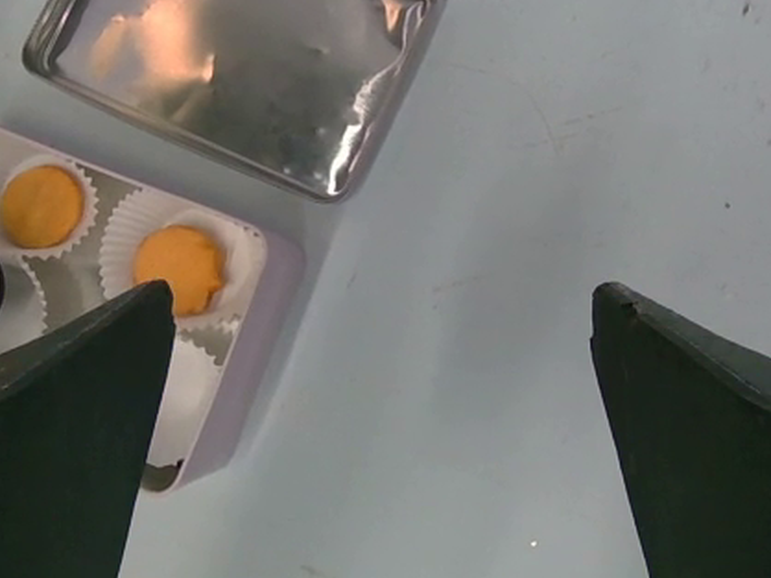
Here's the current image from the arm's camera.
> If the photo is cropped starting at the lower edge, would the orange cookie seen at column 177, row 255 be removed before the lid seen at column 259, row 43?
yes
> After turning this image 90 degrees to the right, is the lid in the top or bottom half?
top
> Should the camera pan right to bring the lid to the centre of the shot?
no
> To turn away from the orange cookie, should the wrist camera pan left or right?
right
> Suppose a check flags an error unless the orange cookie sits right of the gripper from the camera's view. Would the check pass?
no
